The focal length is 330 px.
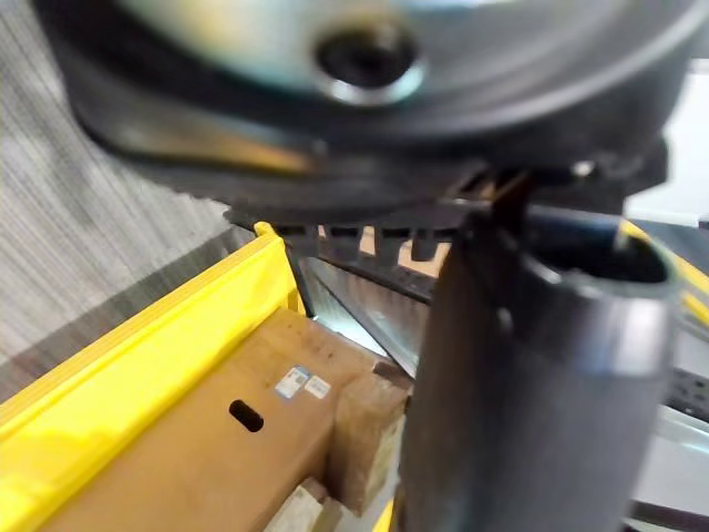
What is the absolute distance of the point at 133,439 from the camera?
22.87 inches

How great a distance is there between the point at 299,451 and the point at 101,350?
35.0cm

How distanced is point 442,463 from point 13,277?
80.1 centimetres

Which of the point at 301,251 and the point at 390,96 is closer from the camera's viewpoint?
the point at 390,96

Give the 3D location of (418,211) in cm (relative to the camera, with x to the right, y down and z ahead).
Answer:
(1.1, -1.7, 7.3)

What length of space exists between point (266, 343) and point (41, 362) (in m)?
0.427

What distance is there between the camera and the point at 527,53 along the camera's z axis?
0.039 m

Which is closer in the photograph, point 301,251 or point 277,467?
point 301,251

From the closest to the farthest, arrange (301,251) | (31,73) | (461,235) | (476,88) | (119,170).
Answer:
(476,88) < (461,235) < (301,251) < (31,73) < (119,170)

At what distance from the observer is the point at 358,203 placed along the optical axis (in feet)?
0.200

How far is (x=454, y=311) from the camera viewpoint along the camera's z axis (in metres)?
0.061

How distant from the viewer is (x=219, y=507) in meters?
0.482

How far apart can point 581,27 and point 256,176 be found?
0.047 m

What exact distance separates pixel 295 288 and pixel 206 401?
0.300 metres

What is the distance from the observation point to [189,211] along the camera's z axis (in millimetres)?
769

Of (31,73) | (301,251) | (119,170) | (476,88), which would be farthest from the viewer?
(119,170)

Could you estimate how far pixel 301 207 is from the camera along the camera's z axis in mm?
68

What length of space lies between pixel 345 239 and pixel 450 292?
48 mm

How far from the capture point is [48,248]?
58.6cm

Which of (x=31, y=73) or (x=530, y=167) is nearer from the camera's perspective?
(x=530, y=167)

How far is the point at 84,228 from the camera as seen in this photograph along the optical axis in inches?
24.44

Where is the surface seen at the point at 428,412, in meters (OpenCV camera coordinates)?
(0.012, 0.026, 0.069)

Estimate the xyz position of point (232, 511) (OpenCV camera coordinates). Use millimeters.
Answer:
(-197, 322, 475)
